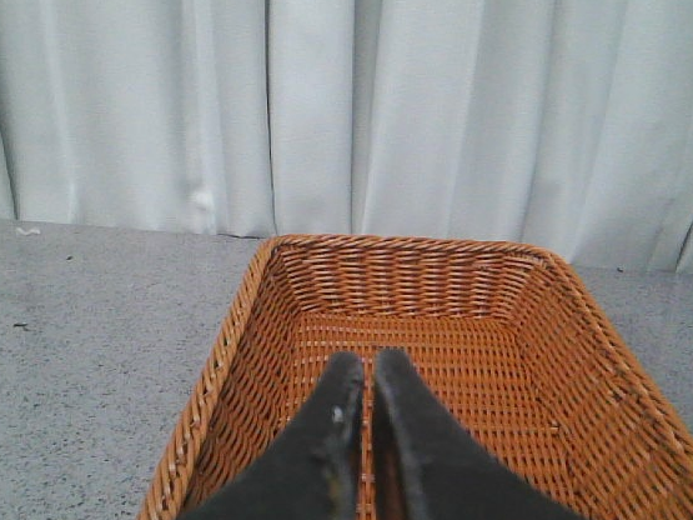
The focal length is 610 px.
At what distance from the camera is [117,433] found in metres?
0.380

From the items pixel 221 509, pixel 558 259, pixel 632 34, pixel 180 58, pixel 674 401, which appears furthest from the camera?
pixel 180 58

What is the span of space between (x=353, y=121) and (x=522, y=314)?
0.260m

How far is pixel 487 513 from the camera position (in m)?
0.061

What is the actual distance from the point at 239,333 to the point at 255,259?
0.104 meters

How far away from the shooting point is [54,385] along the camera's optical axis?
0.421 metres

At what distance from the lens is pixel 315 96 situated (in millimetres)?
587

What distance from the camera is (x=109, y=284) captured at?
0.556 metres

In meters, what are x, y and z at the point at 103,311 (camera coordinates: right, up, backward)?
(-0.197, -0.042, -0.511)

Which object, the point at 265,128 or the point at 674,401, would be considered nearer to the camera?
the point at 674,401

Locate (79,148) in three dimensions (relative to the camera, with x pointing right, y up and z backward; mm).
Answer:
(-272, 114, -640)

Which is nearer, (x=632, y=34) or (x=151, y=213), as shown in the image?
(x=632, y=34)

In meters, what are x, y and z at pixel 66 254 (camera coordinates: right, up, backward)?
(-0.270, 0.006, -0.609)

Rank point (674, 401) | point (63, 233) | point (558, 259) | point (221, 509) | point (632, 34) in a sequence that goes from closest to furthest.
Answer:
point (221, 509) < point (674, 401) < point (558, 259) < point (632, 34) < point (63, 233)

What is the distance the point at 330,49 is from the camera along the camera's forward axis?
0.566m

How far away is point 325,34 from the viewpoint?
0.561 metres

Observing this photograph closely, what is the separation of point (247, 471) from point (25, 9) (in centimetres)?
65.7

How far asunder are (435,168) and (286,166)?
150 mm

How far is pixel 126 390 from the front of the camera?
418 millimetres

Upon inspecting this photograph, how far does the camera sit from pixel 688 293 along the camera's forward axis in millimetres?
597

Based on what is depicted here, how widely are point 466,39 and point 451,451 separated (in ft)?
1.770

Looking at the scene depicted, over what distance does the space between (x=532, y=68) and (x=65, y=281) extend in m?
0.468

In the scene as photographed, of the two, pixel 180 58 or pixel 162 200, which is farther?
pixel 162 200
